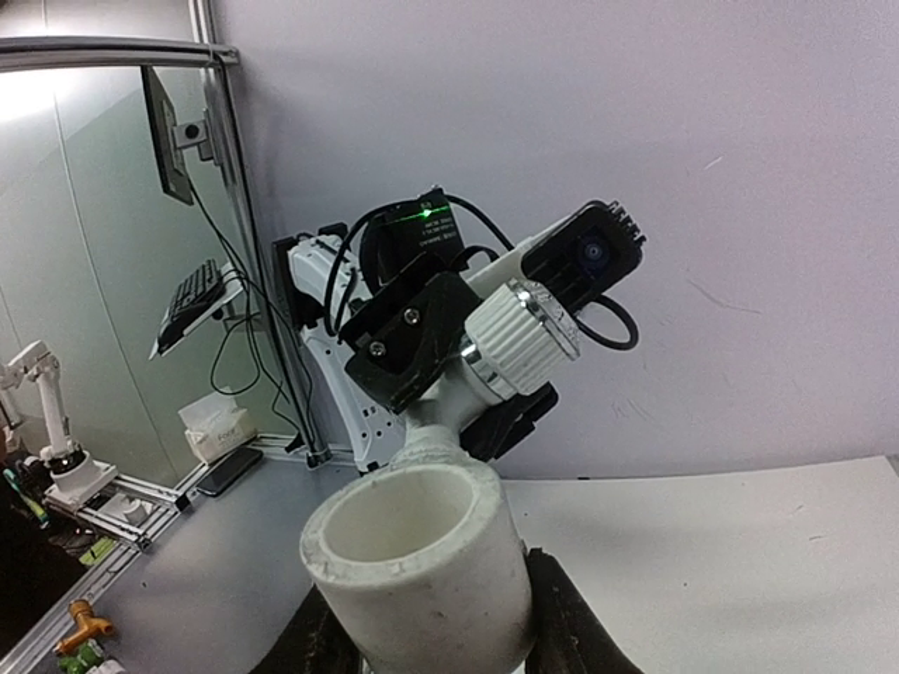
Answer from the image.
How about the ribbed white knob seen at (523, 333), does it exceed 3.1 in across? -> No
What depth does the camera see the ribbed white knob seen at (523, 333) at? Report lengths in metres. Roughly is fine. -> 0.16 m
